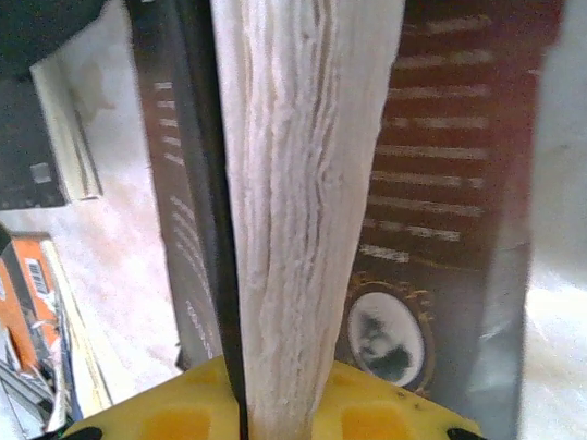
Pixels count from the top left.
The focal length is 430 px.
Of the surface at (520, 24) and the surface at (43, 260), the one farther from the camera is the surface at (43, 260).
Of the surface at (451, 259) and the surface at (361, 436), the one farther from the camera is the surface at (451, 259).
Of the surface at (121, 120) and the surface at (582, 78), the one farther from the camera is the surface at (121, 120).
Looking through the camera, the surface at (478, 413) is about 13.1 cm away.
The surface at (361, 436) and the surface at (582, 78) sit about 8.3 cm from each other.
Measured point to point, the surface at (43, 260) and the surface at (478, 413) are 30.5 cm apart.
